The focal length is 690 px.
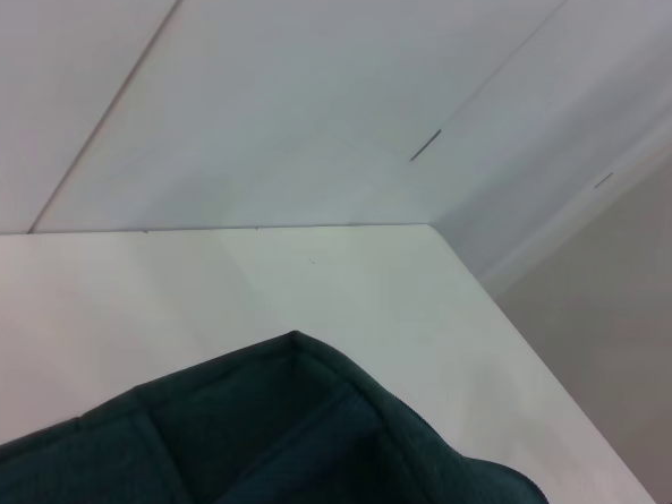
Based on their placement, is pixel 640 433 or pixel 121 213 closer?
pixel 121 213

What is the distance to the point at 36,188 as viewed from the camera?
0.416 meters

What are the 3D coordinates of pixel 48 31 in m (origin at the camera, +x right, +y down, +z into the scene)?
(-0.135, -0.104, 0.326)

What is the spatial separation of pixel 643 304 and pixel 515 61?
1.101 m

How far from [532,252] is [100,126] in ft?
4.071

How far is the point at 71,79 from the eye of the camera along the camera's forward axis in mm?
360

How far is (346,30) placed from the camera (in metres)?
0.455

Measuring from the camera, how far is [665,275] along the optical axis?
5.052 ft

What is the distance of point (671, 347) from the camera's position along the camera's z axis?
1557 millimetres

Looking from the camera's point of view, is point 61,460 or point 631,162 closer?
point 61,460

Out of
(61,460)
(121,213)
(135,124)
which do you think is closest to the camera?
(61,460)

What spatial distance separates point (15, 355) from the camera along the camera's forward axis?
0.385 metres

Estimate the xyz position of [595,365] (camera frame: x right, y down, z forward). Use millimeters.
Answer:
(605, 265, 1637)

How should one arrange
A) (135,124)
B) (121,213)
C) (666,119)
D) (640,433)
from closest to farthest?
1. (135,124)
2. (121,213)
3. (666,119)
4. (640,433)

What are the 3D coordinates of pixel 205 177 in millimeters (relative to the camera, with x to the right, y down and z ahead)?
(-97, -56, 512)

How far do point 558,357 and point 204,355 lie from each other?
135.4 cm

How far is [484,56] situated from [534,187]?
50.9 centimetres

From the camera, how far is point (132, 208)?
49.3 cm

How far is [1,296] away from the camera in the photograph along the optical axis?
404mm

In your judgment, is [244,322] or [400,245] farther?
[400,245]

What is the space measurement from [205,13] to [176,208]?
7.45 inches

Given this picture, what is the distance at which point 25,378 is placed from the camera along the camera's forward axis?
380 mm

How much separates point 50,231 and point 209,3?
193mm
